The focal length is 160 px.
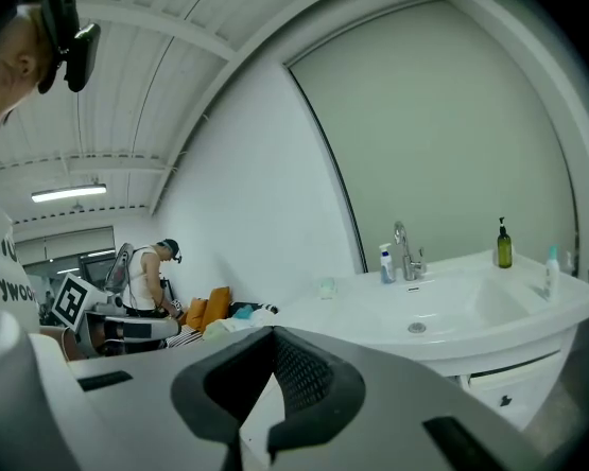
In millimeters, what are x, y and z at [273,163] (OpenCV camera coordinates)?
(-136, -488, 1036)

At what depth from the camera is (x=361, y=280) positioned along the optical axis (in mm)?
761

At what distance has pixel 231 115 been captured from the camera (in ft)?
4.040

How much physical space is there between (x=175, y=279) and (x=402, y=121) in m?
3.774

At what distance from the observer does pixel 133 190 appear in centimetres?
217.8

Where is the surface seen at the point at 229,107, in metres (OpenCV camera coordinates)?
(-0.582, -1.245, 1.246)

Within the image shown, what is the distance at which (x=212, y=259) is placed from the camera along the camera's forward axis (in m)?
1.593

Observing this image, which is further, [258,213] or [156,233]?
[156,233]

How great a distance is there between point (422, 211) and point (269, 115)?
1163mm

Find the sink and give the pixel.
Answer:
[438,315]

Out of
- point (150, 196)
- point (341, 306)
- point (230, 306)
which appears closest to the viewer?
point (341, 306)

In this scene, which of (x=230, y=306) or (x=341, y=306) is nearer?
(x=341, y=306)

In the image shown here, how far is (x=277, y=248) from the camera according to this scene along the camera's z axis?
108.2cm

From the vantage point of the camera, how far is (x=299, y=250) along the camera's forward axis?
987 millimetres

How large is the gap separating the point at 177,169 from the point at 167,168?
169 mm

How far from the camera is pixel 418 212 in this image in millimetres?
771

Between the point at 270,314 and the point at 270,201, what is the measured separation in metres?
0.799

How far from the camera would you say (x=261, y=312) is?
1.102 m
